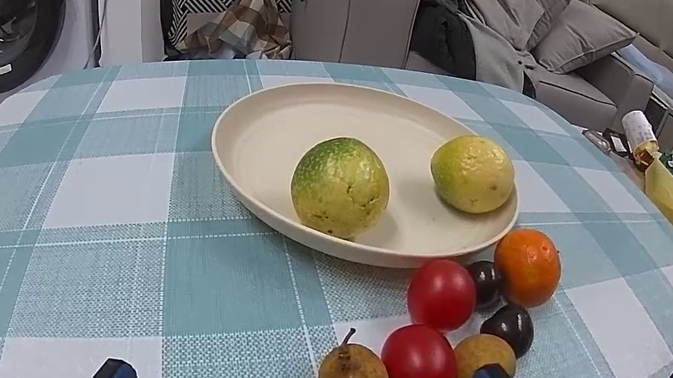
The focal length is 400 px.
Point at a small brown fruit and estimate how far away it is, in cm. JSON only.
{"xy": [351, 375], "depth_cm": 13.1}
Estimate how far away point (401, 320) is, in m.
0.179
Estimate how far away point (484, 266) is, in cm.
17.9
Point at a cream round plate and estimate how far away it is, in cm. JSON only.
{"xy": [265, 133], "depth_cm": 27.1}
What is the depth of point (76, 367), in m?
0.140
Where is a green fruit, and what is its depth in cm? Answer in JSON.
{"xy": [340, 182], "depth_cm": 17.6}
